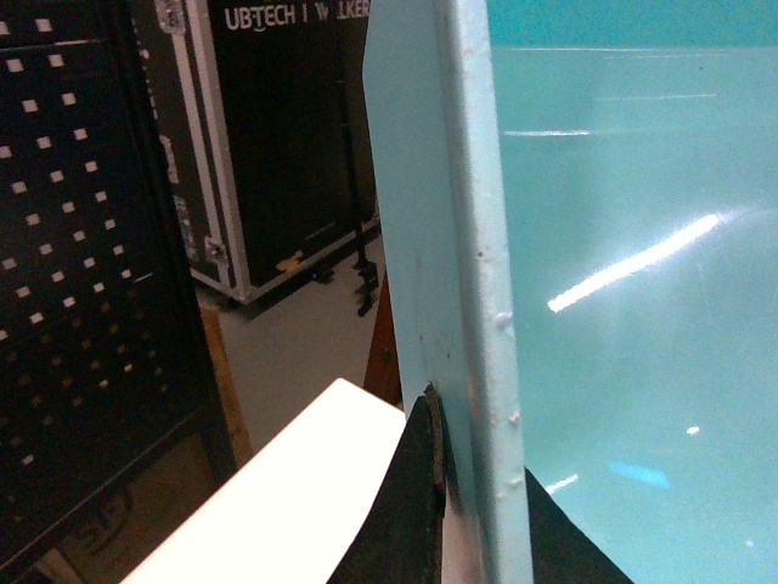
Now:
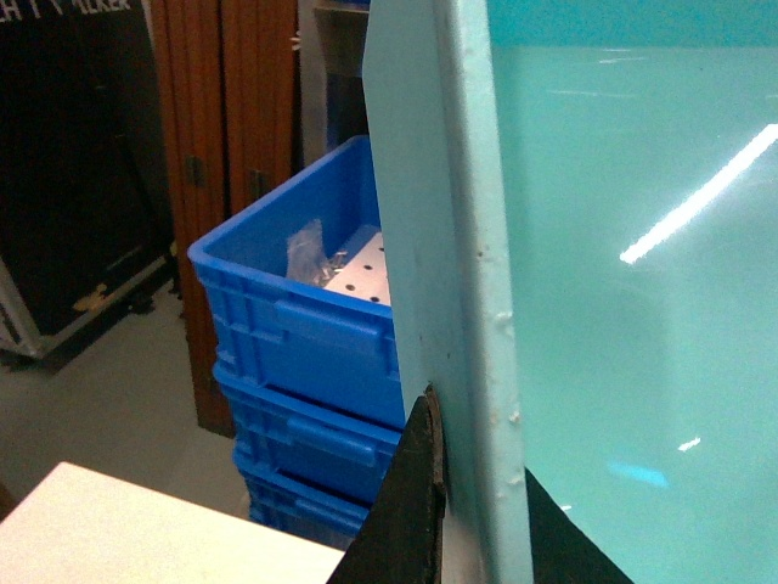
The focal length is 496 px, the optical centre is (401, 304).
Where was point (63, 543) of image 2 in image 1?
[355, 437]
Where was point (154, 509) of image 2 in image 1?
hidden
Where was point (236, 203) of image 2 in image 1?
hidden
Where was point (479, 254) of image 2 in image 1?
moved
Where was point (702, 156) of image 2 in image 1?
out of view
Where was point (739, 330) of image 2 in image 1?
out of view
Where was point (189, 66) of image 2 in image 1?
hidden
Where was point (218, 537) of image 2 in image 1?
hidden
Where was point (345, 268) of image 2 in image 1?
hidden
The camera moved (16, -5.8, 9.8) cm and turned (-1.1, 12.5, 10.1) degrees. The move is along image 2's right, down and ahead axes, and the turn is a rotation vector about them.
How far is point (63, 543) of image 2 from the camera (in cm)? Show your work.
In image 1: (355, 437)
Lens distortion: small
With the camera's turn undone = (355, 437) rotated by (1.1, -12.5, -10.1) degrees = (268, 448)
Shift in x = 268 - 63 = 205 px
Pixels from centre = 268 - 401 = -133 px
Depth = (focal length * move right - pixels from centre * move ahead) / shift = (496 * 16 - (-133) * 9.8) / 205 = (7936 - (-1303.4)) / 205 = 9239.4 / 205 = 45.1 cm
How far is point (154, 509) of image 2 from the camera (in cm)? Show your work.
In image 1: hidden, so can't triangulate
Estimated depth: about 47.5 cm
